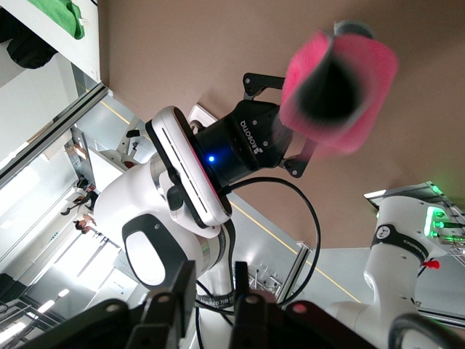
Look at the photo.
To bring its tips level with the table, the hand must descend 48.4 cm.
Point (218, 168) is 35.9 cm above the table.
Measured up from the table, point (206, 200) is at 39.9 cm.
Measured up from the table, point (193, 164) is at 37.6 cm.
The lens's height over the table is 50.5 cm.
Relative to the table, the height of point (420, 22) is 0.0 cm.
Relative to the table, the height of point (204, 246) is 42.3 cm.
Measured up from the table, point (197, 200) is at 40.3 cm.
